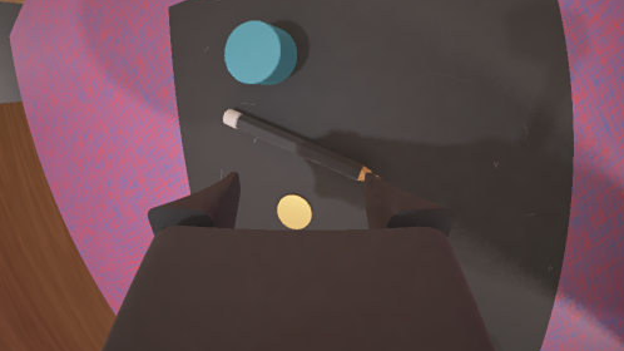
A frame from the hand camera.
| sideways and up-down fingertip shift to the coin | 5 mm to the left, 46 mm down |
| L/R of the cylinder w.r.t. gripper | Left |
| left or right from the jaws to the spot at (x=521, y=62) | Right |
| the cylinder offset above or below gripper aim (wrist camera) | 51 mm up |
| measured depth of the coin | 202 mm |
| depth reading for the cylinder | 170 mm |
